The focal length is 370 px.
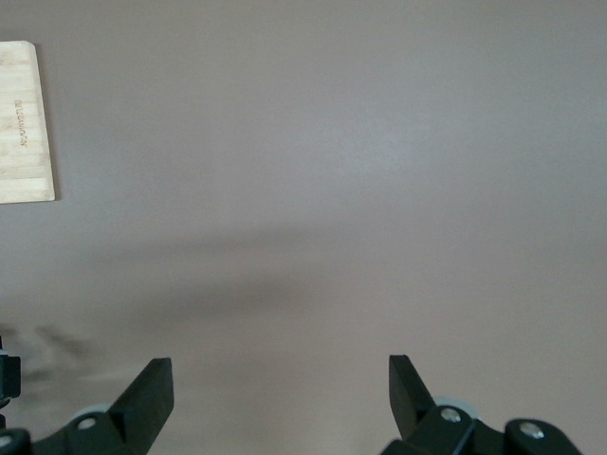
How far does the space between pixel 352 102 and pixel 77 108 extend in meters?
0.427

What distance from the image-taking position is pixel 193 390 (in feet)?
2.032

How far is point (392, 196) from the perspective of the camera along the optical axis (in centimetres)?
57.3

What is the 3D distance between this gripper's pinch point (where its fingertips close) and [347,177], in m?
0.437

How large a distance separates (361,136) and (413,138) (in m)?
0.080

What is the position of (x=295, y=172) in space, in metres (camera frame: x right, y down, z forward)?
(-0.016, -0.089, 0.572)

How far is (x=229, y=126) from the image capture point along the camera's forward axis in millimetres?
565

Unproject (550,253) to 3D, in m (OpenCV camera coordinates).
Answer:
(0.389, 0.039, 0.578)

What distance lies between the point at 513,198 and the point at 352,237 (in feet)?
0.848

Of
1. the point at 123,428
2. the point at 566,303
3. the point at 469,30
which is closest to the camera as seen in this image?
the point at 123,428

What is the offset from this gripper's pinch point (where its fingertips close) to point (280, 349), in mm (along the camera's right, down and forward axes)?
(-32, 140, 444)

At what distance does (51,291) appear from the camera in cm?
60.3

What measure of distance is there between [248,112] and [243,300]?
0.297m

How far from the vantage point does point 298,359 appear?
0.609 meters

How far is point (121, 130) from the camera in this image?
569 millimetres

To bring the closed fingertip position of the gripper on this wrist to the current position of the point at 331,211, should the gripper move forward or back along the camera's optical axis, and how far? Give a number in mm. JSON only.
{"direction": "forward", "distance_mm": 414}

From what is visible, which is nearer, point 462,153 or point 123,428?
point 123,428

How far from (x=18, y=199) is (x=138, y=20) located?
13.24 inches

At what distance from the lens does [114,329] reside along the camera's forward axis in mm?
609

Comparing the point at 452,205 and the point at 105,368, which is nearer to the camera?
the point at 452,205

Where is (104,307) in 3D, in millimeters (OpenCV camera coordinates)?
(-334, 131, 605)

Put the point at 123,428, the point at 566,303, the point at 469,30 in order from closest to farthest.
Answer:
1. the point at 123,428
2. the point at 469,30
3. the point at 566,303

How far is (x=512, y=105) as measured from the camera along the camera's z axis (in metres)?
0.552

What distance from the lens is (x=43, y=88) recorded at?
1.844 ft

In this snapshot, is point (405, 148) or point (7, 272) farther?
point (7, 272)

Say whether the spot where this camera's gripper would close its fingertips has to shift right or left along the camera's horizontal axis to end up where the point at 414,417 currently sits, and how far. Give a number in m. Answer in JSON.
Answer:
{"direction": "right", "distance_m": 0.045}

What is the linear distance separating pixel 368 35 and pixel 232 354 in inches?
21.56
